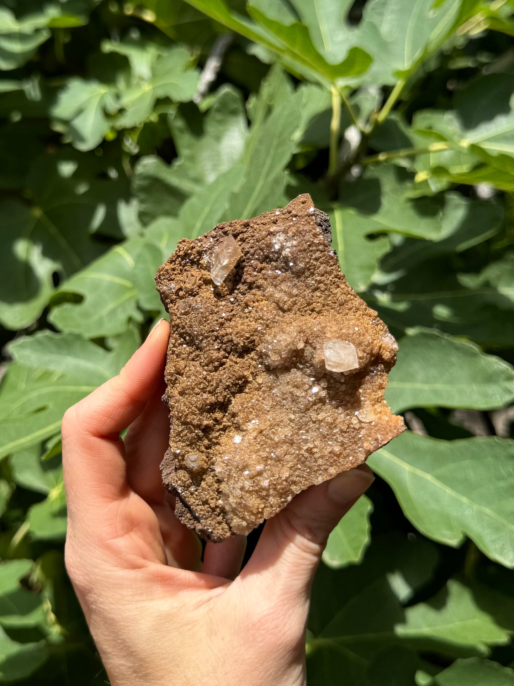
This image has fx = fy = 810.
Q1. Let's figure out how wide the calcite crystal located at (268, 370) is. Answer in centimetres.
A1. 7.4 centimetres

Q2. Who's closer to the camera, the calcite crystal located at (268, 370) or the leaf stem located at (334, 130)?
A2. the calcite crystal

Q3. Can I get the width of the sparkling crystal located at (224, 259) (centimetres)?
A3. 0.8 centimetres

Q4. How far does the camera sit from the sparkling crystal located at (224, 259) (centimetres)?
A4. 27.1 centimetres

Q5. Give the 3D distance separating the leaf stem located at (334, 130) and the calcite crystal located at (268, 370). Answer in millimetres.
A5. 160 millimetres

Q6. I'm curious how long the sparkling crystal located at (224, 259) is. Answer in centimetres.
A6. 1.7 centimetres

